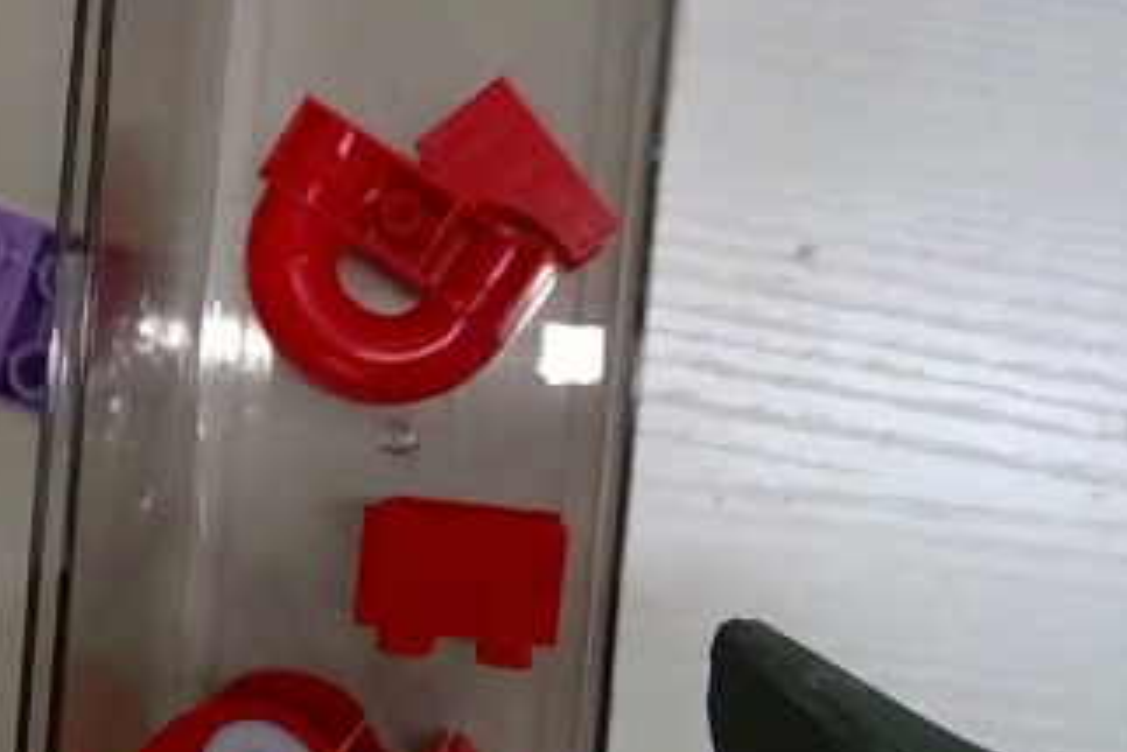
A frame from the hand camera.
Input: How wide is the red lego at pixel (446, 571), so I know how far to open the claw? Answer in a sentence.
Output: To grasp the red lego at pixel (446, 571), the gripper must open about 0.021 m.
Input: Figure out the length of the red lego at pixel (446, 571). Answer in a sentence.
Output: Lengthwise, the red lego at pixel (446, 571) comes in at around 0.034 m.
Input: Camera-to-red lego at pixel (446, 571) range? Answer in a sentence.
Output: In camera coordinates, the red lego at pixel (446, 571) has a depth of 0.230 m.
